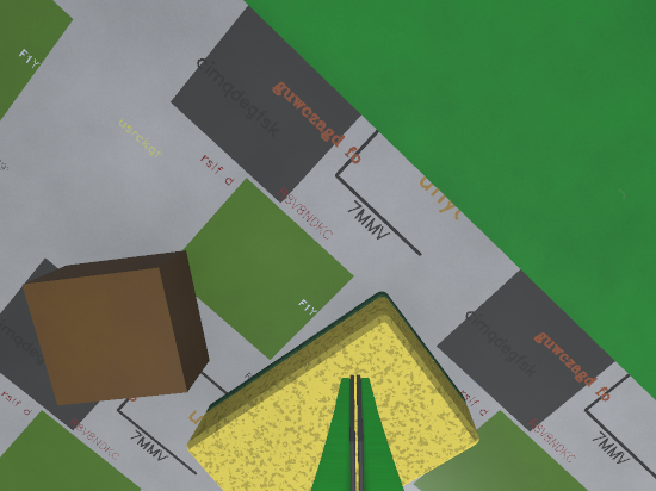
**Question:** i need the depth for the block near [119, 328]
Answer in inches.
**Answer:** 7.1 in.

**Question:** What depth does the camera see the sponge near [297, 404] at? Answer in inches.
**Answer:** 7.0 in.

**Question:** Where along the depth axis is the spot at [252, 471], counting from the camera? Answer in inches.
**Answer:** 7.3 in.

**Question:** Please report the distance between the lens and the spot at [257, 285]. Answer in inches.
**Answer:** 7.8 in.

**Question:** The spot at [80, 24] — depth? Answer in inches.
**Answer:** 7.1 in.

